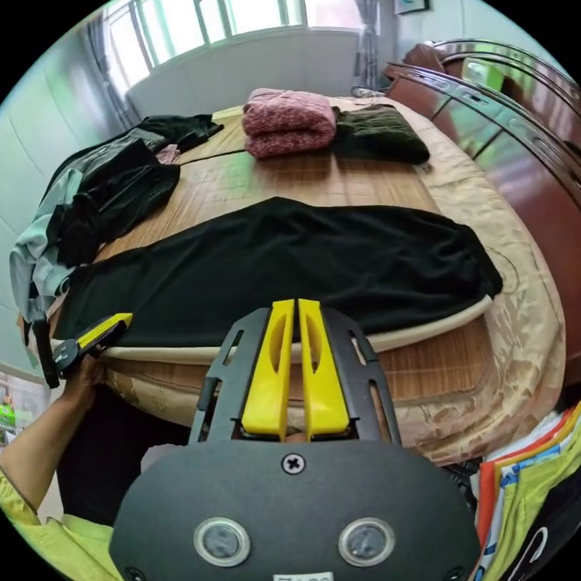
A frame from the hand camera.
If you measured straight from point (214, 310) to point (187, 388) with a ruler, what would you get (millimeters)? 150 millimeters
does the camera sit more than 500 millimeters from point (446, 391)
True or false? False
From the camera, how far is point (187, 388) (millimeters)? 299 millimeters
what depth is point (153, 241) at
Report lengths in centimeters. 52.1 centimeters
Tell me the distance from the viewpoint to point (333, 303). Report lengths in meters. 0.315 meters
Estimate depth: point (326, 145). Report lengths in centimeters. 58.2 centimeters
